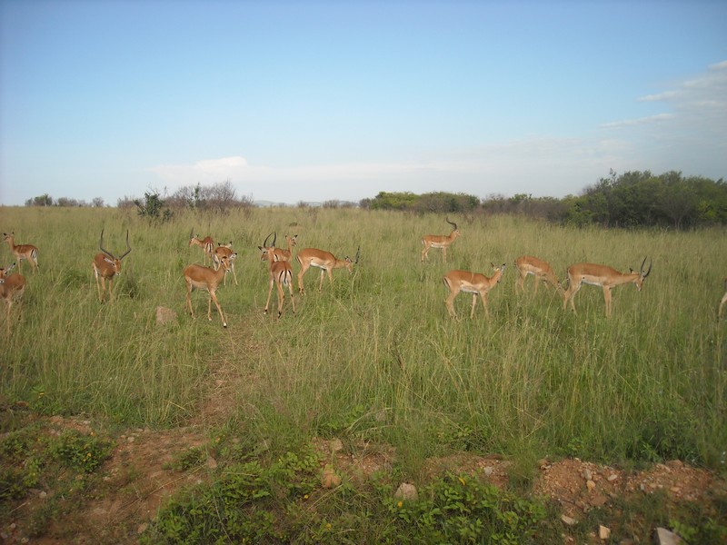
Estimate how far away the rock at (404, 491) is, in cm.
447.0
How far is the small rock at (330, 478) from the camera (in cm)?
472.0
